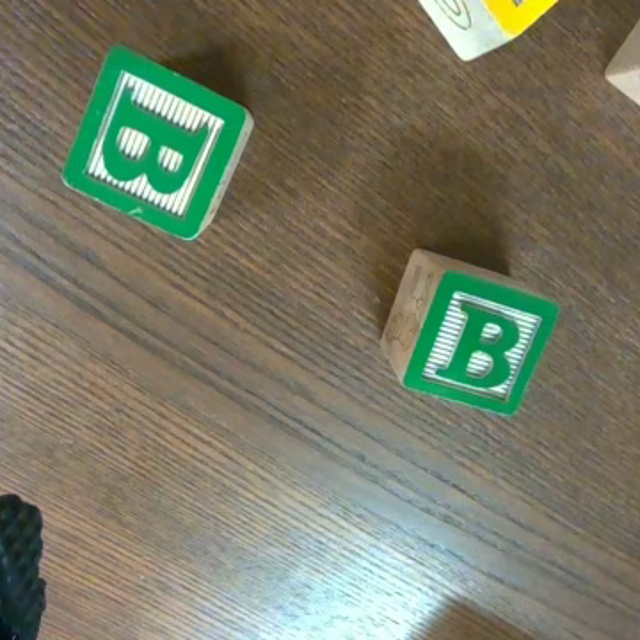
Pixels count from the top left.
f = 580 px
estimated width of the block at pixel [164, 132]: 1.2 inches
